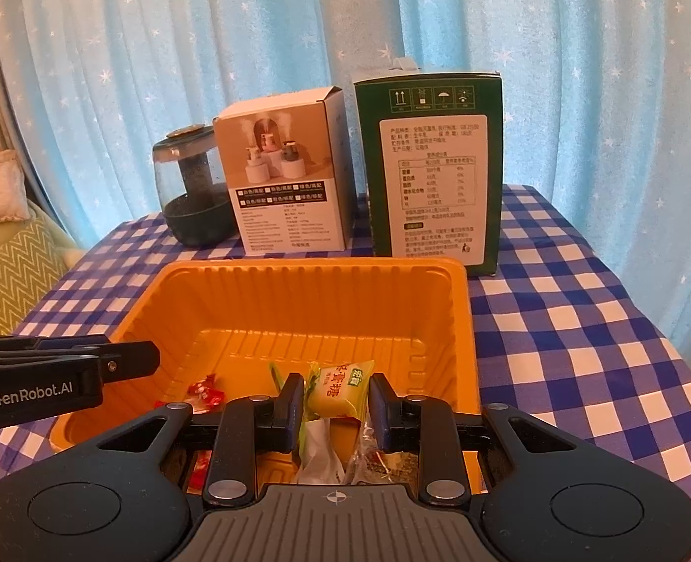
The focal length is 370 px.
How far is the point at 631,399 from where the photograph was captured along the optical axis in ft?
0.720

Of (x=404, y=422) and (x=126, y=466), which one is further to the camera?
(x=404, y=422)

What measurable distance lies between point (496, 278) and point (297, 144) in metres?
0.253

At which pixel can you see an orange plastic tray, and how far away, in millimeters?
(217, 287), 326 millimeters

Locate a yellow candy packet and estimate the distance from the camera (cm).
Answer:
(340, 389), 13.5 cm

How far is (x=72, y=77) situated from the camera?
0.758m

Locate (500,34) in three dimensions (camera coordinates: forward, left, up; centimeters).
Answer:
(43.9, -23.8, 37.7)

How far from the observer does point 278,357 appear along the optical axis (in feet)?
1.017

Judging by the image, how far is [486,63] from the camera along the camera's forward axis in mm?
476

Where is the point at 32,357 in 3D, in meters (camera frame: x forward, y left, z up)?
(0.089, 0.104, -0.024)

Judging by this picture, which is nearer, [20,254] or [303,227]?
[303,227]

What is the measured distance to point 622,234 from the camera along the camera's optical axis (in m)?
0.568

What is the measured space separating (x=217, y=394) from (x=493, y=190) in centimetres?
29.4

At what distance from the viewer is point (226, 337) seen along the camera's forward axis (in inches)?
13.31

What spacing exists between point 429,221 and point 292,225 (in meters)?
0.176

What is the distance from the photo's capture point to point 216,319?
34.2cm

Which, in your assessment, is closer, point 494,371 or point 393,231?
point 494,371

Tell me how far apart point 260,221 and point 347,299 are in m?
0.197

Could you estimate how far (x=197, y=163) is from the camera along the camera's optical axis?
0.470m
